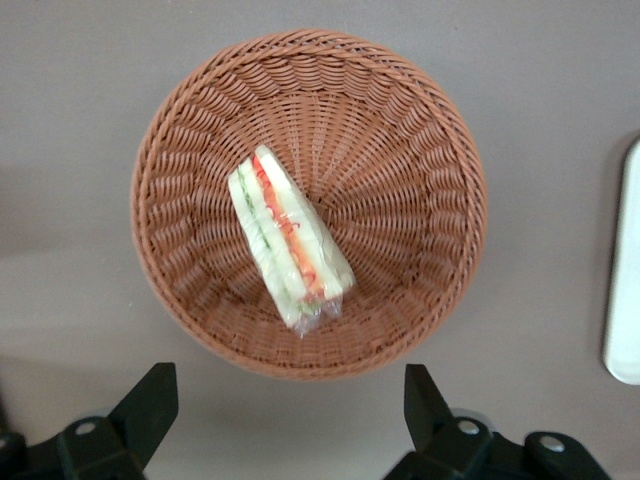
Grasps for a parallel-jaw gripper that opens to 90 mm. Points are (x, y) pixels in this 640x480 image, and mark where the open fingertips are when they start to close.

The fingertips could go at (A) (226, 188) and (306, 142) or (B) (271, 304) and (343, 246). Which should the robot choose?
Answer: B

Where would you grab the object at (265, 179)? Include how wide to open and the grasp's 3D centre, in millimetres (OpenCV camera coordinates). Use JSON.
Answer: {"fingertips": [[250, 295], [346, 227]], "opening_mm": 88, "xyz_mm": [-19, 13, 282]}

